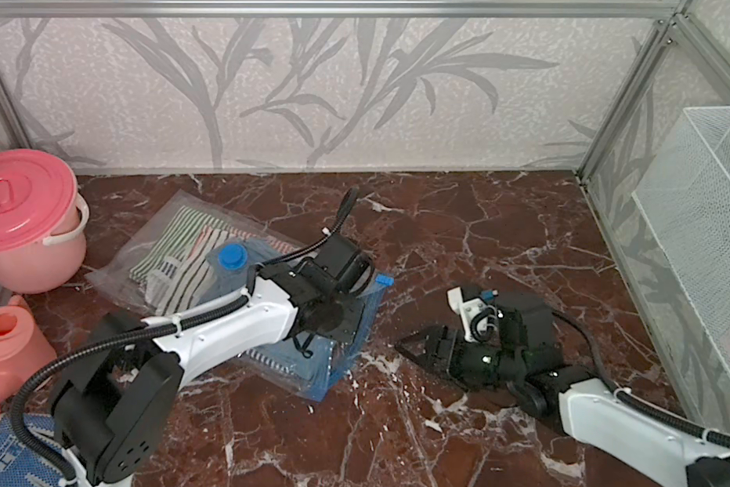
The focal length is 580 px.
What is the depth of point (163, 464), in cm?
85.3
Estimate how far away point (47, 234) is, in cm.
90.5
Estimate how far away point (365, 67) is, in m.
1.083
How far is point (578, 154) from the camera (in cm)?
123.7
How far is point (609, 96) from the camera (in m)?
1.134
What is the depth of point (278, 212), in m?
1.166
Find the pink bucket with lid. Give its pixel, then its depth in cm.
(22, 214), 91.4 cm
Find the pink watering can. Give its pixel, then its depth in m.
(9, 339), 0.856 m
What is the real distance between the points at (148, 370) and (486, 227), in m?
0.841
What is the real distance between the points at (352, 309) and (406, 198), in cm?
43.6
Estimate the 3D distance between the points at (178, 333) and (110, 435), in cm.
10.2
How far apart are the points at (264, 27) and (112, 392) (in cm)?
71.0
